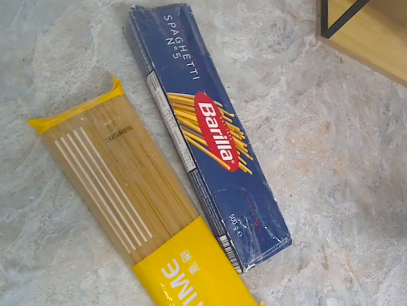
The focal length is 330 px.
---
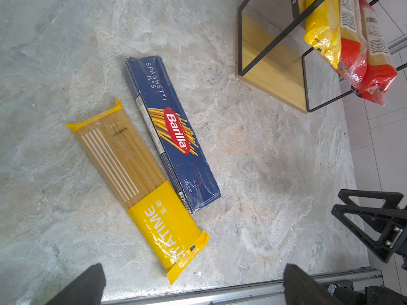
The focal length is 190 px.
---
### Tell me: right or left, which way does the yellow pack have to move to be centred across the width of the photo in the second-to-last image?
Right

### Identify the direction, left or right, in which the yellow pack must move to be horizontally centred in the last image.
Right

